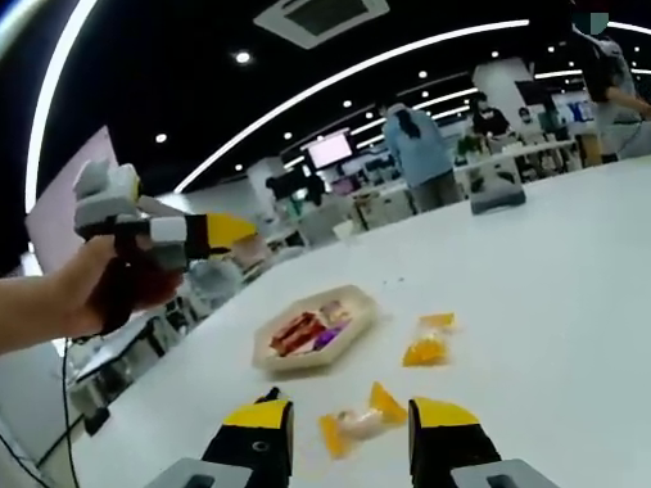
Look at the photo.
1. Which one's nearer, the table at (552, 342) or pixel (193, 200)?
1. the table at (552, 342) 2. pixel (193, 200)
1
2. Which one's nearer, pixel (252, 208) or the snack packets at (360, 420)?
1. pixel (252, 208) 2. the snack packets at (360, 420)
2
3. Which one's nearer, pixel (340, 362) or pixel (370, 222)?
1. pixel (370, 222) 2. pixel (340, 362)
2
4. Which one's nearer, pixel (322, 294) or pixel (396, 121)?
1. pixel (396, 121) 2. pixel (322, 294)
2
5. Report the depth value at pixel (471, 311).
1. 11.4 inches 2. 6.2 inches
1
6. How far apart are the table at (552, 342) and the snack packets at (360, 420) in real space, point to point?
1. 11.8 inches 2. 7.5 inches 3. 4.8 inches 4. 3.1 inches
2
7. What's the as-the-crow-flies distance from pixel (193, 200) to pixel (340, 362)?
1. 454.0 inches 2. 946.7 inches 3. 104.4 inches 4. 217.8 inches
4
